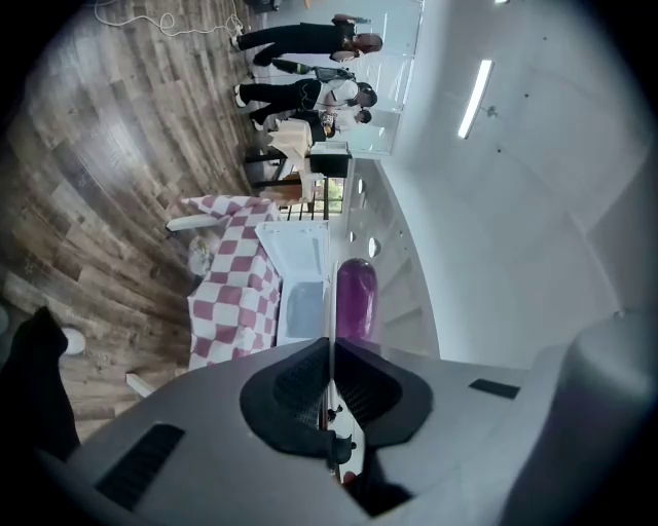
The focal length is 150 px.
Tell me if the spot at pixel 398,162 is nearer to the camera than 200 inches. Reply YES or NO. YES.
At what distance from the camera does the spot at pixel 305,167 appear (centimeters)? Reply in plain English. In camera coordinates, the spot at pixel 305,167 has a depth of 143.1 centimeters.
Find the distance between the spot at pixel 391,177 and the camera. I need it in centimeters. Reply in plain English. Looking through the camera, the spot at pixel 391,177 is about 281.2 centimeters away.
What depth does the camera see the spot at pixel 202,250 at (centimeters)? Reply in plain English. The camera sees the spot at pixel 202,250 at a depth of 102.3 centimeters.
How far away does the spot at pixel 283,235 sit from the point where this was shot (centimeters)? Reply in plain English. From the lens, the spot at pixel 283,235 is about 49.5 centimeters away.
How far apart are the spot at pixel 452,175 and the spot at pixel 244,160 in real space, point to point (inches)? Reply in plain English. In the real scene, the spot at pixel 452,175 and the spot at pixel 244,160 are separated by 152.6 inches, point to point.
